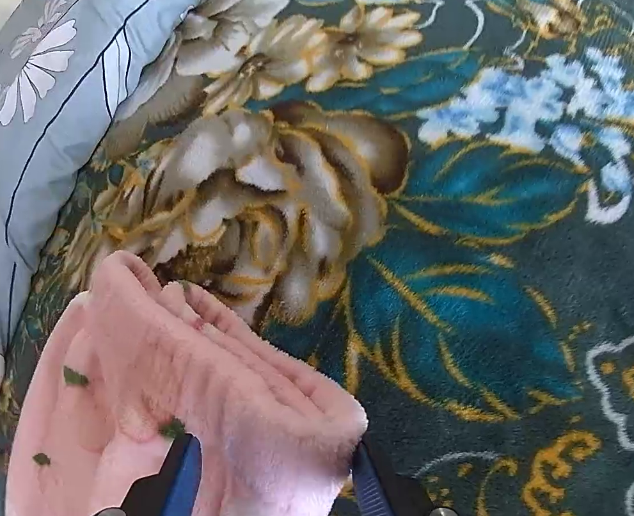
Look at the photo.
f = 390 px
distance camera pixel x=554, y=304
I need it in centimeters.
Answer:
Maybe 13.1 centimeters.
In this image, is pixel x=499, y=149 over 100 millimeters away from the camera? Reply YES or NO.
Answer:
YES
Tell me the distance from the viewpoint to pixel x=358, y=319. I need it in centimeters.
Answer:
Around 15.8 centimeters.
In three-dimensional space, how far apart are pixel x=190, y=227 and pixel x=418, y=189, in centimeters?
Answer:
That's roughly 12.0 centimeters.
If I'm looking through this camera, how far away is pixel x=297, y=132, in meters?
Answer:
0.206 meters.
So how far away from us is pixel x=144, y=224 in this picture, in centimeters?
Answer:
22.3 centimeters or so.
